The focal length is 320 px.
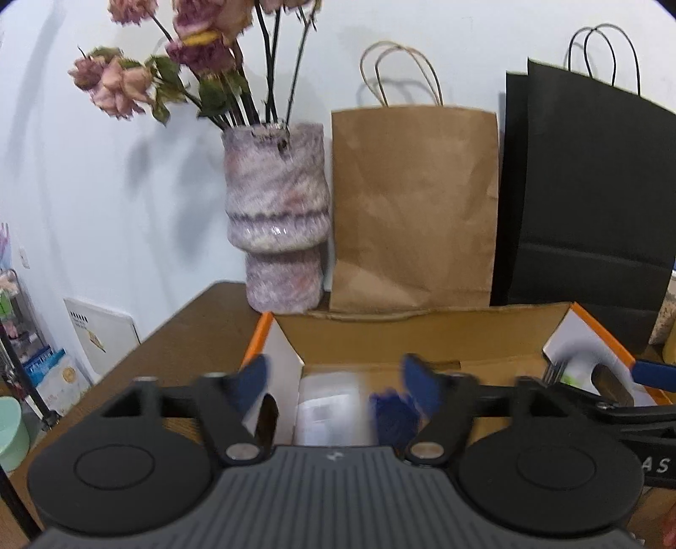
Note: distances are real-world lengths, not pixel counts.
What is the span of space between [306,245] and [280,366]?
15.5 centimetres

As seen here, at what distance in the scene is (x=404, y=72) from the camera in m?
0.341

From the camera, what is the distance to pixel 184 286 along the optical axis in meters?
0.594

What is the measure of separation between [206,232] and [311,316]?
33.8 cm

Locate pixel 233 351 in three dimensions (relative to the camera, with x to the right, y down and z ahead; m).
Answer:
(-0.119, 0.080, 0.344)

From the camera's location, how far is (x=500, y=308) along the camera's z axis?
282 millimetres

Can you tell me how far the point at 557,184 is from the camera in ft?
0.841

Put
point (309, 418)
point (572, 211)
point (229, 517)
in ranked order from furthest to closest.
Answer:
point (572, 211) → point (309, 418) → point (229, 517)

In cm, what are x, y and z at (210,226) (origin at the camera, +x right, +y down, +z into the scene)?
(-22.1, -9.7, 51.7)

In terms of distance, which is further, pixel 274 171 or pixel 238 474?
pixel 274 171

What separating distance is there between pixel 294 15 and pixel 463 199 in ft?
1.167

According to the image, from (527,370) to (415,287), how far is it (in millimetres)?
167

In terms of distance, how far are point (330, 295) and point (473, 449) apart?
1.301 feet

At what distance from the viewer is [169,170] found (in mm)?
492

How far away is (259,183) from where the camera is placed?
32.4 cm

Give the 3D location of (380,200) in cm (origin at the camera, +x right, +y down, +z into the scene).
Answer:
(5.3, -9.7, 36.7)

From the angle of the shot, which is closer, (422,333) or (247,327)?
(422,333)

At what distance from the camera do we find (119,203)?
555mm

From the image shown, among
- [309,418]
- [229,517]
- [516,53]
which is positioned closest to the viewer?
[229,517]

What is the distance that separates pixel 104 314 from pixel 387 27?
943mm

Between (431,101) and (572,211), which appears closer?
(572,211)

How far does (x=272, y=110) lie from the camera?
0.955 ft

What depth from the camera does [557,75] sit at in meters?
0.211
